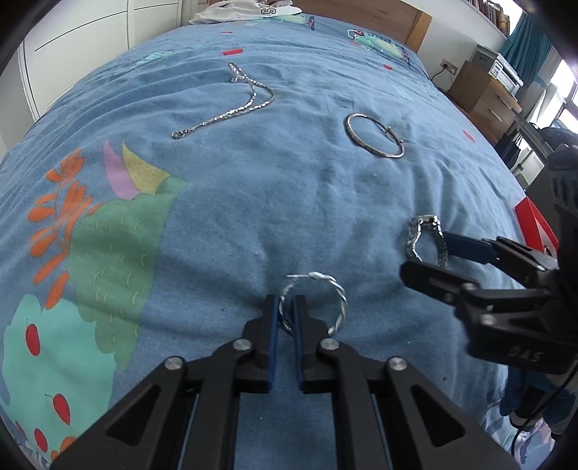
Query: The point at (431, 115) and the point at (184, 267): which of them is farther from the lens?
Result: The point at (431, 115).
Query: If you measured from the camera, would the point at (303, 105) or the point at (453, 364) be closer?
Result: The point at (453, 364).
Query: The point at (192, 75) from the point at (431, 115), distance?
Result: 0.417m.
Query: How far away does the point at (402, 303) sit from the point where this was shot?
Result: 0.121m.
